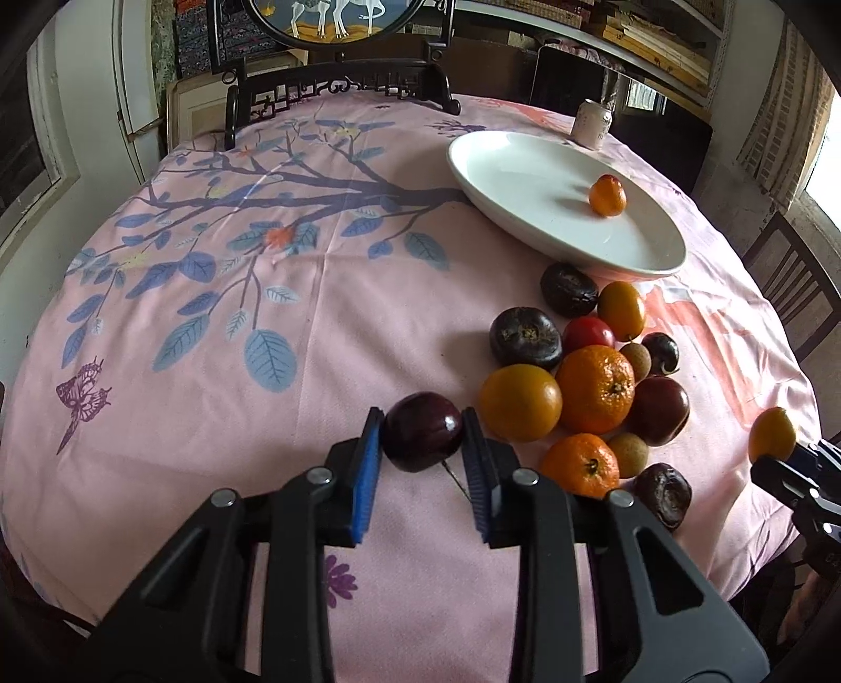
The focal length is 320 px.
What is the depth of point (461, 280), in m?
0.207
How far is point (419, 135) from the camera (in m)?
0.350
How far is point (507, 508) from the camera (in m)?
0.070
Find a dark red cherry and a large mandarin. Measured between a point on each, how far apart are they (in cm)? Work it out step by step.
Dark red cherry: pixel (423, 430), depth ≈ 10.4 cm
Large mandarin: pixel (594, 389), depth ≈ 13.0 cm
Difference across the image ≈ 7.8 cm
Depth difference = 13.0 − 10.4 = 2.6 cm
Total distance = √(difference across the image² + depth difference²) = √(7.8² + 2.6²) = 8.2 cm
